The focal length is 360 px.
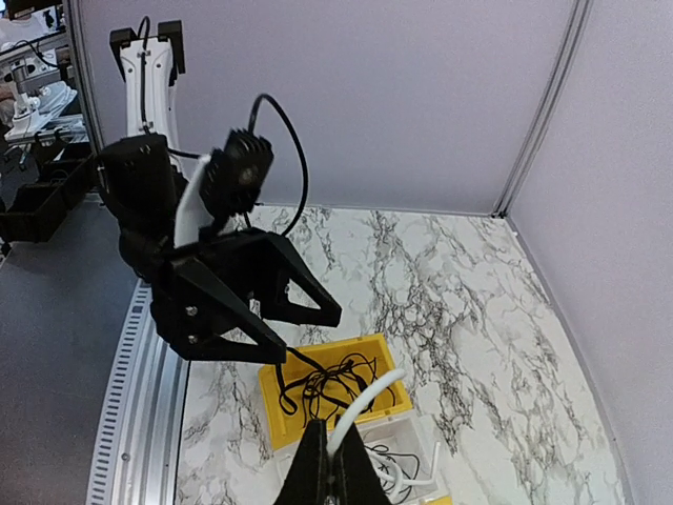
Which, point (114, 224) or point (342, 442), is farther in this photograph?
point (114, 224)

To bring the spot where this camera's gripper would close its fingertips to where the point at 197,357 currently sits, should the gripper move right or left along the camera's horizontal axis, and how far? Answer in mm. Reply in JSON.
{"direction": "left", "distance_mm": 81}

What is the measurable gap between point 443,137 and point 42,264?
0.93 m

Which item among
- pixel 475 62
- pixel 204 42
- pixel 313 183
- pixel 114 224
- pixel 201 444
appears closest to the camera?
pixel 201 444

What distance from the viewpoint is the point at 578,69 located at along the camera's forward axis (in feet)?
1.93

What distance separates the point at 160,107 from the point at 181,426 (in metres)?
0.41

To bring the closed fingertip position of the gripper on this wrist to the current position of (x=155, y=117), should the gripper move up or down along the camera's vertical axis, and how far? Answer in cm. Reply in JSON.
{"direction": "up", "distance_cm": 19.2}

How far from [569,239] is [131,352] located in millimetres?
868

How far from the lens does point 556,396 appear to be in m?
0.52

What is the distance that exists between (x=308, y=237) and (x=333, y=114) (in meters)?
0.27

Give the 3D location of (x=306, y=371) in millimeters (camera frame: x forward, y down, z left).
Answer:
(508, 178, 31)

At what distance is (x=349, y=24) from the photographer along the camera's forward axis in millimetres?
595

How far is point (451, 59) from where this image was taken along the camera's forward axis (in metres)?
0.65

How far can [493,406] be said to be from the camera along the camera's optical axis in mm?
503

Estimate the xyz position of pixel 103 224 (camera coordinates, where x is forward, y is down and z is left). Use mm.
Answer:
(697, -55, 496)

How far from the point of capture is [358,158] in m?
0.81

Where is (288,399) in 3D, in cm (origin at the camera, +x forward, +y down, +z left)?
(47.4, 20.8, 5.4)

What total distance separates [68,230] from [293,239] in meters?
0.52

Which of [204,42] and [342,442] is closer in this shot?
[342,442]

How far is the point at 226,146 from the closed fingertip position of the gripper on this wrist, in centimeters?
15.9

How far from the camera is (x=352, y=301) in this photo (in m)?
0.63

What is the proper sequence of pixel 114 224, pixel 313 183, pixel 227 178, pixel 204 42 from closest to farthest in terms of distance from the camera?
pixel 227 178 → pixel 204 42 → pixel 114 224 → pixel 313 183

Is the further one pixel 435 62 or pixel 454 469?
pixel 435 62

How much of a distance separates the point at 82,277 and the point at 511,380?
0.81 metres

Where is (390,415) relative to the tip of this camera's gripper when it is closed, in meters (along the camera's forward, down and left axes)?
(0.316, 0.151, -0.076)

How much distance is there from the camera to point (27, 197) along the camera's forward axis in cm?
62.7

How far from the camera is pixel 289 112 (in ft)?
2.37
